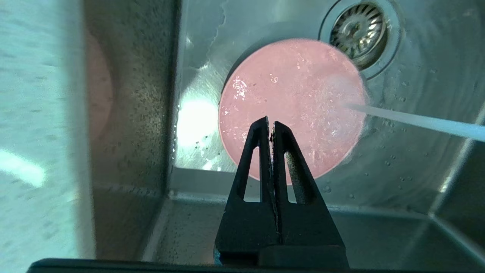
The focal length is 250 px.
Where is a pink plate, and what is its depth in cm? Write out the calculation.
Location: (293, 82)
Endpoints: (222, 92), (364, 117)
Size in the image = √((364 - 222)² + (117 - 92)²) = 144 px
Real size ≈ 19.5 cm
Depth = focal length × real size / size in the image = 250 × 19.5 / 144 = 33.9 cm
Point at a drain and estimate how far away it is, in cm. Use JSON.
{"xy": [357, 37], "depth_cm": 33.3}
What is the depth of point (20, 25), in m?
0.101
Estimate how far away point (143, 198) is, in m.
0.262
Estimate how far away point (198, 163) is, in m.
0.361
